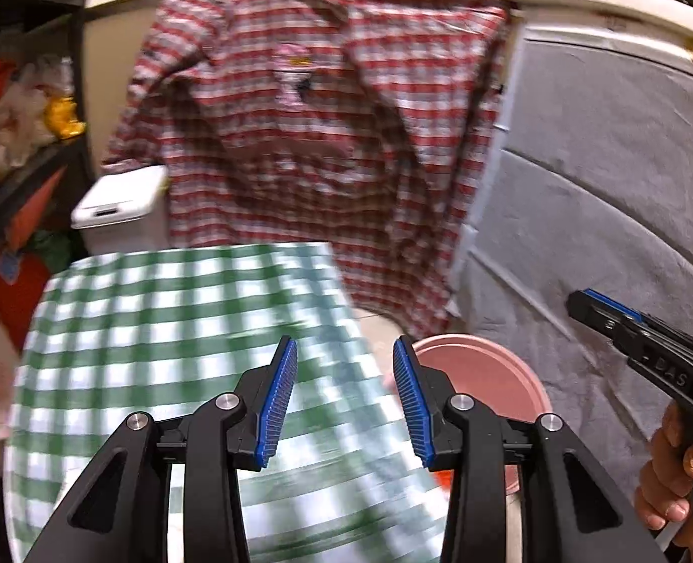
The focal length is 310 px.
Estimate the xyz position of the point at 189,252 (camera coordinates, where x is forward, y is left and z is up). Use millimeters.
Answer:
(439, 247, 43)

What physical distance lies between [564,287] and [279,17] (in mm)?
714

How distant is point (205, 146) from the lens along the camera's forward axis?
25.42 inches

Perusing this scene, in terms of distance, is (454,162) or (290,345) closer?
(290,345)

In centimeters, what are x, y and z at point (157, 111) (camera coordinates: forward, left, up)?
(52.8, 43.6, 38.2)

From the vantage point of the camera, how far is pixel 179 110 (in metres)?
0.557

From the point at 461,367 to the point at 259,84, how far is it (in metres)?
0.679

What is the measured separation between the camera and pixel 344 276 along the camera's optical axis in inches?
31.58

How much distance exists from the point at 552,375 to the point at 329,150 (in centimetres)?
58.3

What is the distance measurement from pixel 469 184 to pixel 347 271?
0.391 metres

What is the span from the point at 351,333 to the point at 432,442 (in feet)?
1.010

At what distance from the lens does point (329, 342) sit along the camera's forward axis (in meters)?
0.354

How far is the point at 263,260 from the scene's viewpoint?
0.456 meters

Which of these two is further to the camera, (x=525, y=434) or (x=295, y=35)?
(x=295, y=35)

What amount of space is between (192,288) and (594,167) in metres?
0.561

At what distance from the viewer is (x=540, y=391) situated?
0.362 meters

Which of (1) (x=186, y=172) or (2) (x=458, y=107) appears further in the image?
(1) (x=186, y=172)

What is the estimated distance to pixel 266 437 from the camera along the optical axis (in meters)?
0.073

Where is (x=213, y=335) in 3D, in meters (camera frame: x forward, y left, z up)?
(0.338, 0.157, -0.065)

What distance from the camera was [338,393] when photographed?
0.306 m

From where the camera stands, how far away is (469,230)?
52.1 cm

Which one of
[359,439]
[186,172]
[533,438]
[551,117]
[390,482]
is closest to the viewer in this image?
[533,438]

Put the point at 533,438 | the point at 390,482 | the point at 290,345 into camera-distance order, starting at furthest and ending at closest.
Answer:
the point at 390,482 → the point at 290,345 → the point at 533,438
